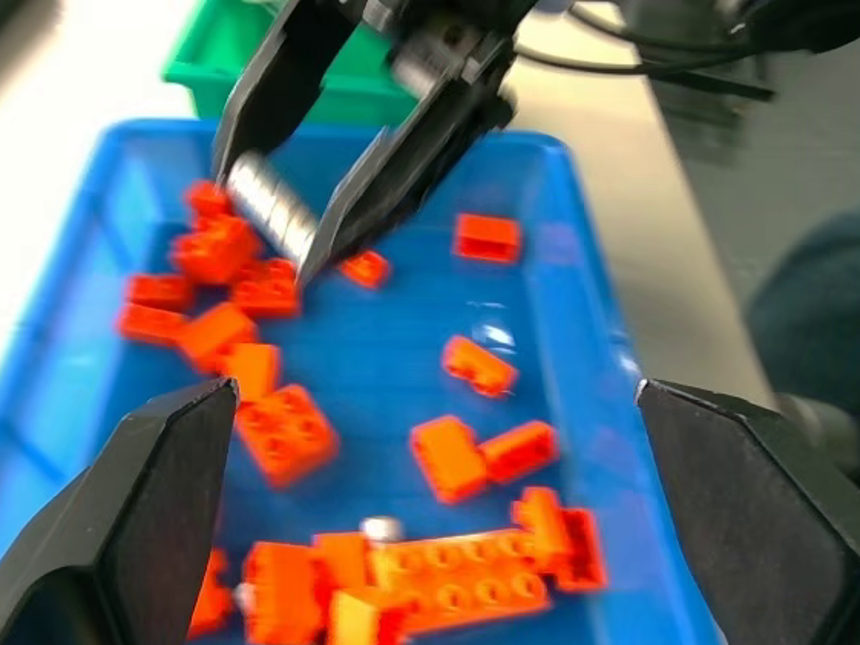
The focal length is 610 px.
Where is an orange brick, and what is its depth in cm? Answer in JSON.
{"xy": [290, 440], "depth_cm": 22.7}
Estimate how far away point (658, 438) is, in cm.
9.8
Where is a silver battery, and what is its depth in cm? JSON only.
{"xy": [256, 187], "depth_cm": 19.2}
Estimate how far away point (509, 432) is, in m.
0.251
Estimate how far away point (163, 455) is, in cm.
7.3
